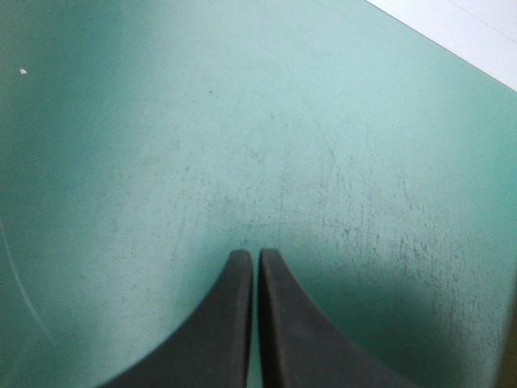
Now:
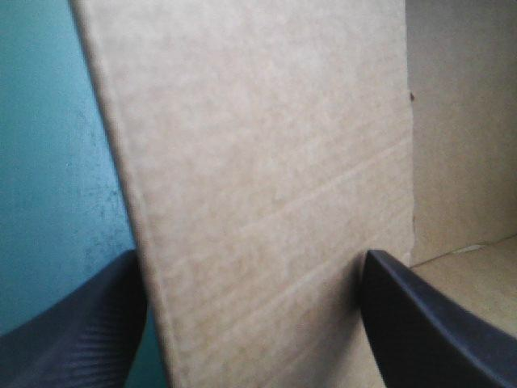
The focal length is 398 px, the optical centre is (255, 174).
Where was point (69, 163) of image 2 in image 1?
[314, 198]
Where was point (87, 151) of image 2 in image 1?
[327, 193]
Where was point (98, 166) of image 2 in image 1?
[333, 208]
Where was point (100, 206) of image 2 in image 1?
[331, 244]
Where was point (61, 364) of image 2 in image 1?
on the gripper
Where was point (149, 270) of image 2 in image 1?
moved
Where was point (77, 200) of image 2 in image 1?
[316, 231]
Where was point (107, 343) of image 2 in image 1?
on the gripper
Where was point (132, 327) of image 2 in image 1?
on the gripper
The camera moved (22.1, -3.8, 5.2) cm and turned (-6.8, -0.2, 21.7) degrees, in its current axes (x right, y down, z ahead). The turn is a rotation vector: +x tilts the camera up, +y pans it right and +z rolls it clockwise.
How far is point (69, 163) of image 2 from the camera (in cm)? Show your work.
Same point in image 1: (314, 198)
Lens distortion: small
With the camera's turn undone = (314, 198) rotated by (6.8, 0.2, -21.7) degrees = (311, 128)
Parallax in x = 311 - 69 = 242 px
Pixels from centre = 311 - 255 = 56 px
Depth = (focal length * move right - pixels from centre * move ahead) / parallax = (398 * 22.1 - 56 * 5.2) / 242 = (8795.8 - 291.2) / 242 = 8504.6 / 242 = 35.1 cm
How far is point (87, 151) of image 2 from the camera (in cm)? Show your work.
Same point in image 1: (327, 193)
Lens distortion: small
With the camera's turn undone = (327, 193) rotated by (6.8, 0.2, -21.7) degrees = (322, 118)
Parallax in x = 322 - 87 = 235 px
Pixels from centre = 322 - 255 = 67 px
Depth = (focal length * move right - pixels from centre * move ahead) / parallax = (398 * 22.1 - 67 * 5.2) / 235 = (8795.8 - 348.4) / 235 = 8447.4 / 235 = 35.9 cm
